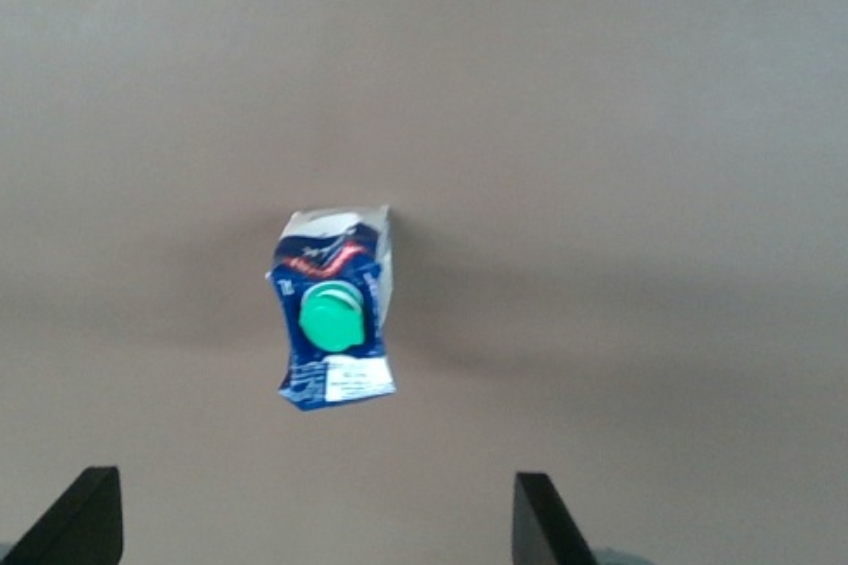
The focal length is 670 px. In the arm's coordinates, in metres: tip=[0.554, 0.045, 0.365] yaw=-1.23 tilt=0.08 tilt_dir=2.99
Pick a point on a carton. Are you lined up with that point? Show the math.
Carton: at (333, 310)
Spot straight below the gripper: (356, 298)
Gap right in the picture ≈ -0.011 m
Gap up in the picture ≈ -0.005 m
Picture right, in the arm's axes = (cos(yaw), sin(yaw)) = (cos(-1.23), sin(-1.23)) = (0.334, -0.942)
Picture up, in the arm's axes = (-sin(yaw), cos(yaw)) = (0.942, 0.334)
Move = gap right × picture right + gap up × picture up = -0.011 × (0.334, -0.942) + (-0.005) × (0.942, 0.334) = (-0.008, 0.009) m
Goal = tip + move = (0.554, 0.045) + (-0.008, 0.009) = (0.546, 0.054) m
Length of the move = √((-0.008)² + 0.009²) = 0.012 m
Lined up (within 0.02 m)? 0.012 < 0.02, so yes
